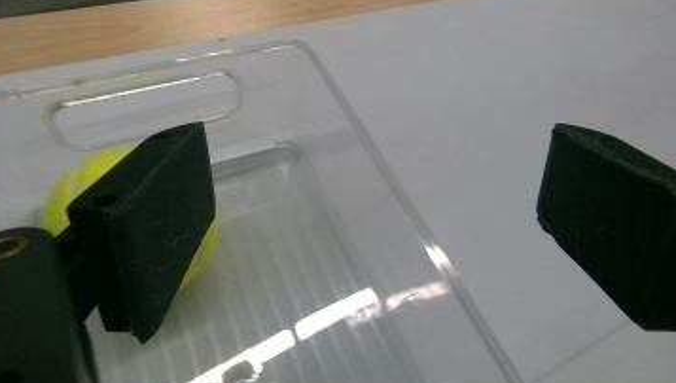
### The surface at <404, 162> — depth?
0.266 metres.

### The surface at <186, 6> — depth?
0.369 metres.

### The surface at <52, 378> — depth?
0.046 metres.

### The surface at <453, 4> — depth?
0.382 metres.

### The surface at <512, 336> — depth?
0.208 metres.

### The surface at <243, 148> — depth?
0.257 metres.

